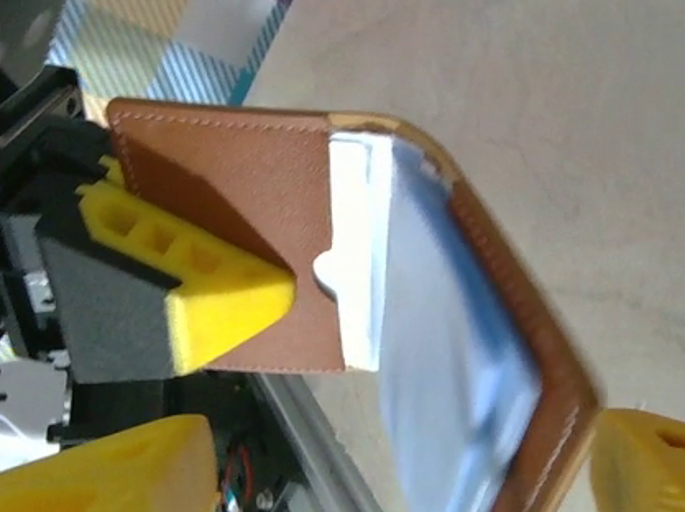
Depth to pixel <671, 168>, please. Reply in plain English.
From the viewpoint of this photo, pixel <671, 168> is 304 mm away.
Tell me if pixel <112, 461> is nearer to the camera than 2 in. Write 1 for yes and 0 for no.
0
